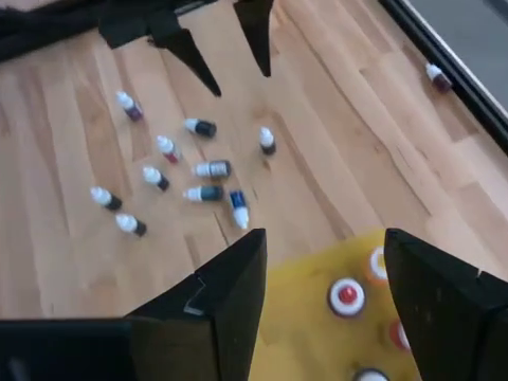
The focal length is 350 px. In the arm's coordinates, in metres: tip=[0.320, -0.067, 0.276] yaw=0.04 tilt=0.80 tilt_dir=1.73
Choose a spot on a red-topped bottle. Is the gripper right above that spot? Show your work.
Red-topped bottle: pixel (345, 294)
Where the gripper would land: (340, 308)
Offset right in the picture: about 0.005 m
Offset up in the picture: about 0.011 m
Picture right, in the arm's axes = (cos(yaw), sin(yaw)) = (cos(0.04), sin(0.04)) = (0.999, 0.040)
Picture up, in the arm's axes = (-sin(yaw), cos(yaw)) = (-0.040, 0.999)
Move = offset right * picture right + offset up * picture up = 0.005 * (0.999, 0.040) + 0.011 * (-0.040, 0.999) = (0.005, 0.011) m
Target = tip + move = (0.320, -0.067) + (0.005, 0.011) = (0.325, -0.056) m
Distance to move = sqrt(0.005^2 + 0.011^2) = 0.012 m
Lined up (within 0.02 m)? 0.012 < 0.02, so yes
